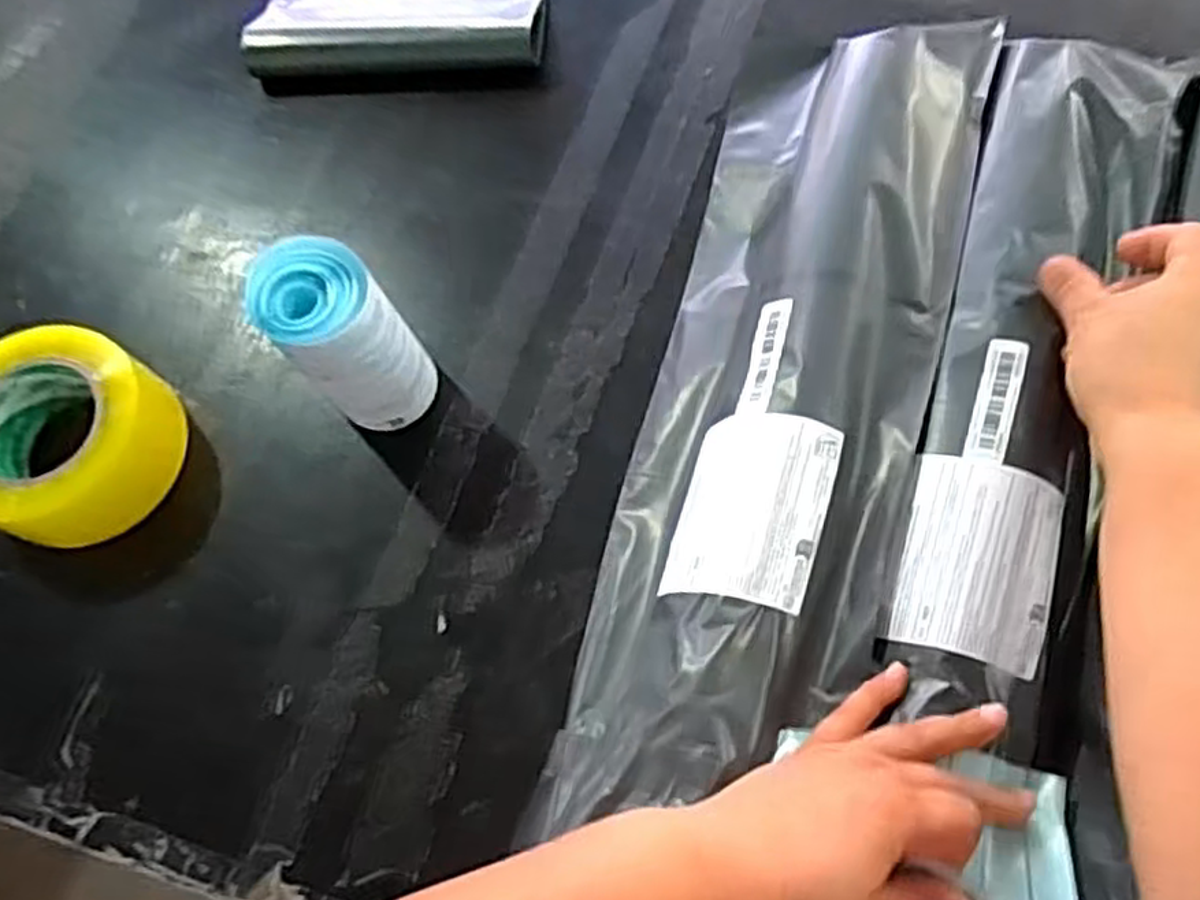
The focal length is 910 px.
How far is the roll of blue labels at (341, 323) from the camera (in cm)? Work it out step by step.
Endpoints: (259, 250), (428, 411)
True size ≈ 13.3 cm
Size in the image = sqrt((428 - 259)^2 + (411 - 250)^2) = 233 px
Depth = focal length * true size / size in the image = 910 * 13.3 / 233 = 51.9 cm
